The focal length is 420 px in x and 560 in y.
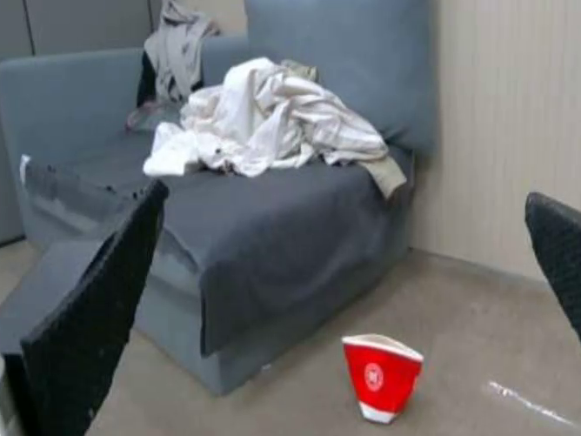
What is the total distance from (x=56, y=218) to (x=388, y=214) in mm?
1029

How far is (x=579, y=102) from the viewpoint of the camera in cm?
92.8

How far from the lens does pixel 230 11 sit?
1703 millimetres

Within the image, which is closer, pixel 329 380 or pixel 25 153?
pixel 329 380

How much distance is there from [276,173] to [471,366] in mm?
537

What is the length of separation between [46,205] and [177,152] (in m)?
0.55

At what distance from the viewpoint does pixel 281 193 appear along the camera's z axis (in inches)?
35.63

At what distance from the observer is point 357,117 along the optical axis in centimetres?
109.5

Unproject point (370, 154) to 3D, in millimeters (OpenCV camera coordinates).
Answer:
(201, -118, 1050)

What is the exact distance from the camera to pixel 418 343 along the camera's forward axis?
0.92m

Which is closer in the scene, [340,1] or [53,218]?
[340,1]

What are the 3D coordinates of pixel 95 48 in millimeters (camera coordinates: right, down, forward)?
(-837, -547, 1868)

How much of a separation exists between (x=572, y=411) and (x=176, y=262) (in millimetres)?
728

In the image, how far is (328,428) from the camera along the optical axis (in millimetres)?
750

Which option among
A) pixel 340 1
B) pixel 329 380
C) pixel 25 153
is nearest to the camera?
pixel 329 380

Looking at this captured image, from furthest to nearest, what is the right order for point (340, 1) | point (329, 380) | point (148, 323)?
point (340, 1) → point (148, 323) → point (329, 380)

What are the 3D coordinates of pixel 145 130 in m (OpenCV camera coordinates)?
(-0.567, -0.259, 1.703)

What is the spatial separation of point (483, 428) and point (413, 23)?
2.430 ft

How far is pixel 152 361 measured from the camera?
98.7 cm

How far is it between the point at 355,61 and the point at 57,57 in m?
1.18

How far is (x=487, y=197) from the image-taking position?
3.673 feet

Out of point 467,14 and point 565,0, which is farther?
point 467,14

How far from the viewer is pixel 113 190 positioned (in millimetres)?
1007
